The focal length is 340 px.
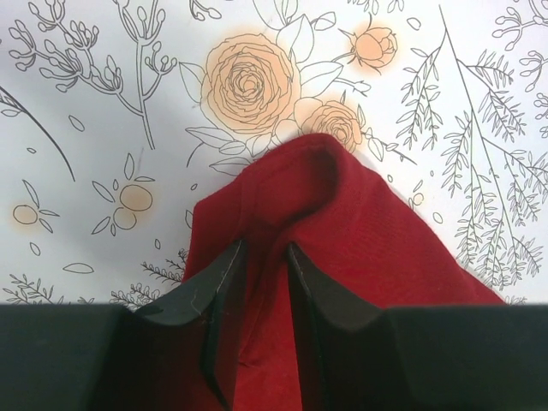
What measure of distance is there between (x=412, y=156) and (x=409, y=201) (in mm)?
22

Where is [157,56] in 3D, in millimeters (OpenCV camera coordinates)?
(-41, -57, 125)

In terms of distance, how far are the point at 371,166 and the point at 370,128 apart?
0.056 feet

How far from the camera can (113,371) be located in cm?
3.2

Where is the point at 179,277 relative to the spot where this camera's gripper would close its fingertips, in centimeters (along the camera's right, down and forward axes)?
(-3.8, 1.3, 0.0)

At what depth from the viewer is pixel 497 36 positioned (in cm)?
15.1

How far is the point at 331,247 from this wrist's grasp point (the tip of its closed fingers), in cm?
3.2

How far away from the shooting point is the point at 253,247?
0.151 m

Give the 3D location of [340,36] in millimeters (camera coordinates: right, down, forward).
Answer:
(30, -71, 137)

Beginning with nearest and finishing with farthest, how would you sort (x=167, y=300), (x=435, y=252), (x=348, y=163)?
(x=167, y=300), (x=348, y=163), (x=435, y=252)

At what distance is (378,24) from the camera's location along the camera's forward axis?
0.456 ft

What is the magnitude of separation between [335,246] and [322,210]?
0.019m

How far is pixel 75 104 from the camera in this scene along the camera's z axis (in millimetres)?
124

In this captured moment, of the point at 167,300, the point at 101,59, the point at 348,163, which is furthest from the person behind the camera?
the point at 348,163

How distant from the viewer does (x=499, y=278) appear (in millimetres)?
188

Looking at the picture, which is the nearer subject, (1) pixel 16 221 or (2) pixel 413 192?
(1) pixel 16 221

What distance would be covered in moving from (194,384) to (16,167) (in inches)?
4.49

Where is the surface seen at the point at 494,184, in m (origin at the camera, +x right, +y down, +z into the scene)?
(0.117, -0.012, 0.171)

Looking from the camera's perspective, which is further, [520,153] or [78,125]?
[520,153]

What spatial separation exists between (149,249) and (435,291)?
5.66 inches

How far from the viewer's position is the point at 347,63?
0.140 metres

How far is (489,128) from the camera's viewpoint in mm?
162

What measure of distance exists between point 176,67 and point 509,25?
0.149m

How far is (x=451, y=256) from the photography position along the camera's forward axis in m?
0.173

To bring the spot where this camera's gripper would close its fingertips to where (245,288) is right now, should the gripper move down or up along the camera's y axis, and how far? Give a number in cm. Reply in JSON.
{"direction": "down", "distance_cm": 1.8}

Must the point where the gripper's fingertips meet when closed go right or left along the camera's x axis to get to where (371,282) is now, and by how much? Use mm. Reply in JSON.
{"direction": "right", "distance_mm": 53}

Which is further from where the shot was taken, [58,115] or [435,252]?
[435,252]
